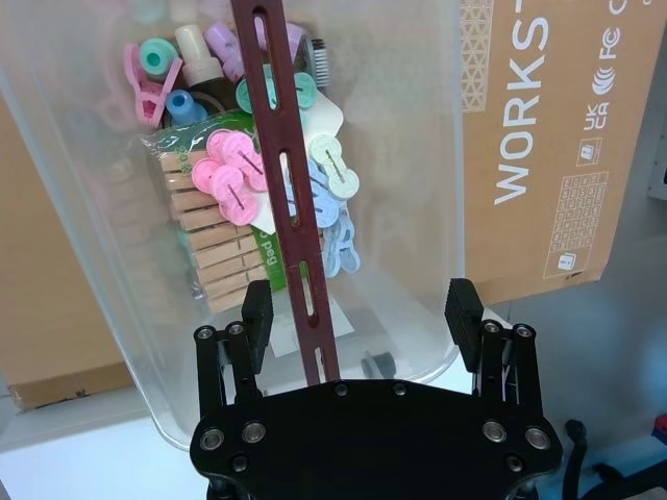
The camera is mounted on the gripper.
distance from camera to the spot at <154, 31>?
28 centimeters.
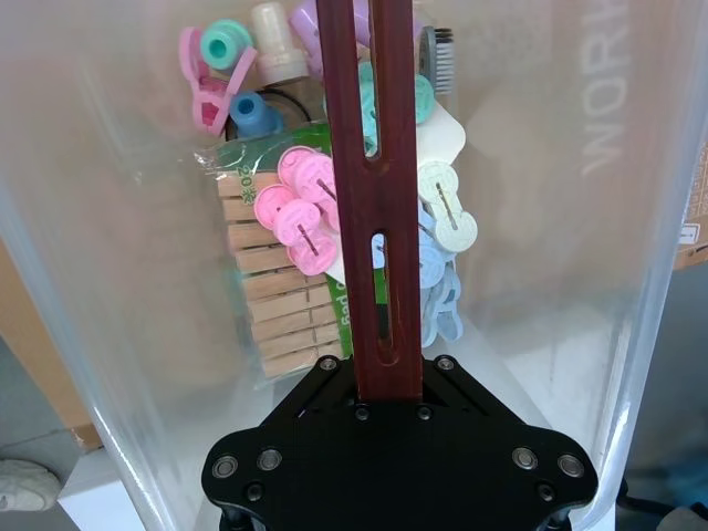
distance from camera to the spot at <700, 175>?
38 centimeters.
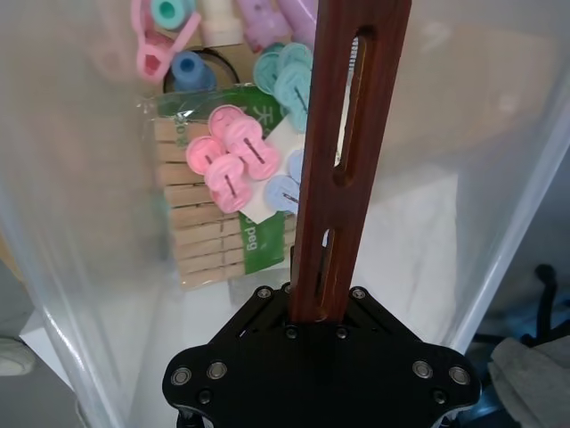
distance from camera to the spot at <542, 326>?
143 centimeters.
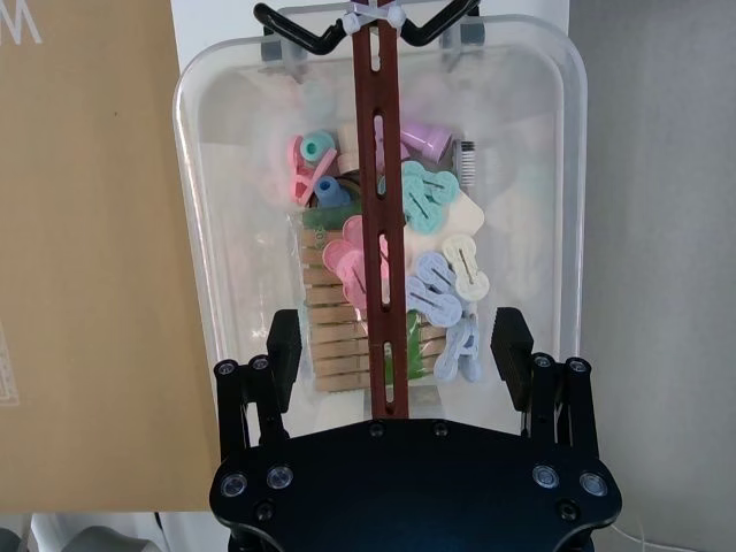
distance from camera to the spot at <497, 214>?
37 centimeters.
